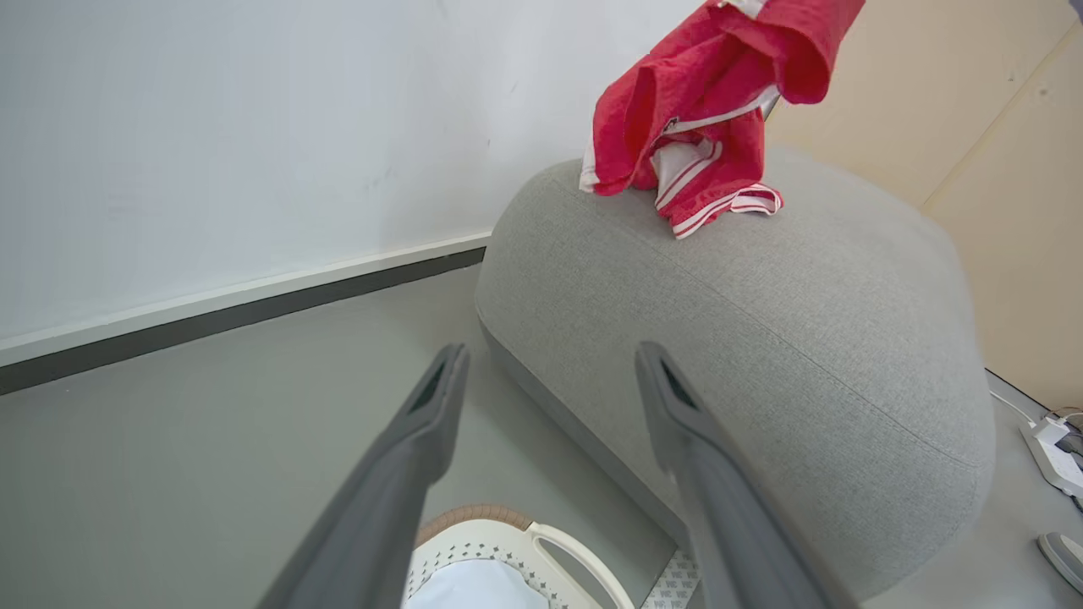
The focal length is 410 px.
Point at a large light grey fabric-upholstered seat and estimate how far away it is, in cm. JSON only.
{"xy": [802, 305], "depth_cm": 37.3}
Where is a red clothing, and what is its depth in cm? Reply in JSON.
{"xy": [678, 119], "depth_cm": 39.9}
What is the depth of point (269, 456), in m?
0.458
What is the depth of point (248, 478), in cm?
43.4
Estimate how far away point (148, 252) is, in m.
0.445
